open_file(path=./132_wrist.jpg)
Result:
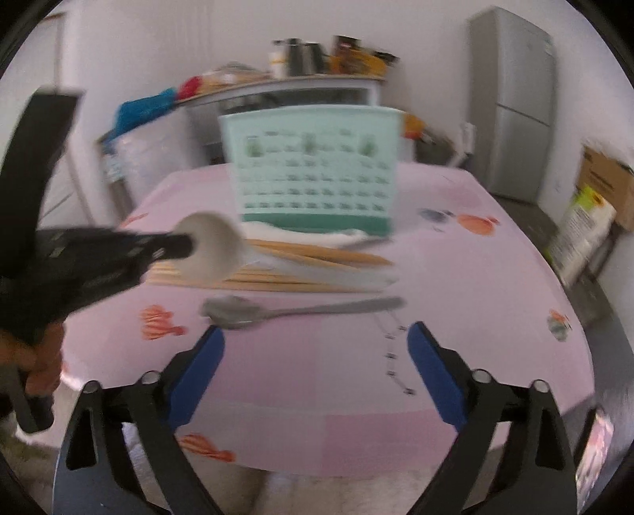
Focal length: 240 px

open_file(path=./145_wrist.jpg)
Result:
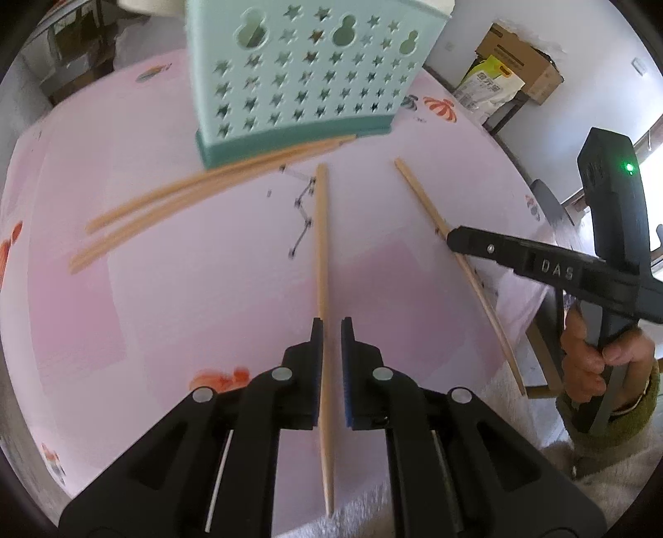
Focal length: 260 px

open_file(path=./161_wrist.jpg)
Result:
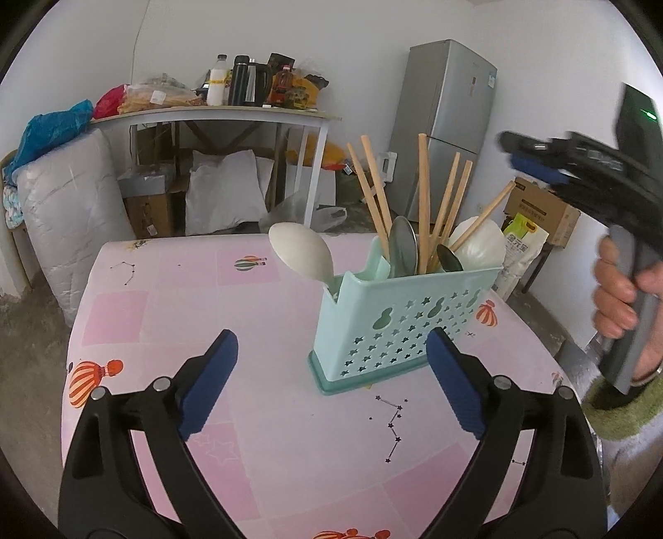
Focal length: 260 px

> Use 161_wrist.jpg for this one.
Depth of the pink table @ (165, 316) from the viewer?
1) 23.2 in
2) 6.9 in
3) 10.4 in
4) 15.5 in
3
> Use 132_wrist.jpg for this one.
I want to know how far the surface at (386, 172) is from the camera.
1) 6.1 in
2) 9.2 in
2
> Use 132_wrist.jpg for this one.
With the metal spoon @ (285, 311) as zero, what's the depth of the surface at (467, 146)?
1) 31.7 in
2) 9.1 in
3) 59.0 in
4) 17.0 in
3
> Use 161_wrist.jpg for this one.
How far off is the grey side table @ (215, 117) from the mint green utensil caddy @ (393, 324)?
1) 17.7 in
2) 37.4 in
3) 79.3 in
2
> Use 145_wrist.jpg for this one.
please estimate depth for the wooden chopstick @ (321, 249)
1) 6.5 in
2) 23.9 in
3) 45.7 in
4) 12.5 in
1
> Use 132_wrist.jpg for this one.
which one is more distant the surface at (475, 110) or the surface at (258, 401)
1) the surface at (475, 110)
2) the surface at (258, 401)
1
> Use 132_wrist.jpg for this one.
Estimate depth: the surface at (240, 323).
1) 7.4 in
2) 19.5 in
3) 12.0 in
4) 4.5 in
1
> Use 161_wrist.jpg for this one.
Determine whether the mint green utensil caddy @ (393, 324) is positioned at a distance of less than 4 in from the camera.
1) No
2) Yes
1
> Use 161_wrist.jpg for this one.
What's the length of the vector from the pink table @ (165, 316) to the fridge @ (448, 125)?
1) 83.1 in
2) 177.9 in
1
